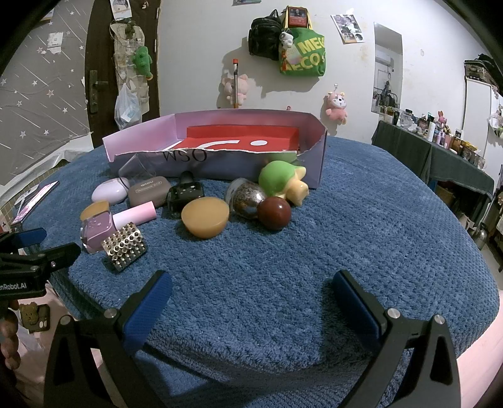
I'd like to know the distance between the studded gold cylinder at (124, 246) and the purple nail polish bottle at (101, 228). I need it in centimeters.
~4.4 cm
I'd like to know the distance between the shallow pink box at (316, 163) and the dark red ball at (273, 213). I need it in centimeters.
~8.8 cm
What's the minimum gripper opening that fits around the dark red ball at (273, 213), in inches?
~1.1 in
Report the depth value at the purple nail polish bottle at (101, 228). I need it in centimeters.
~12.7 cm
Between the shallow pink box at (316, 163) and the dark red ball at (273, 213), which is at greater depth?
The shallow pink box
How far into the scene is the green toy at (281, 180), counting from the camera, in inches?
~6.5 in
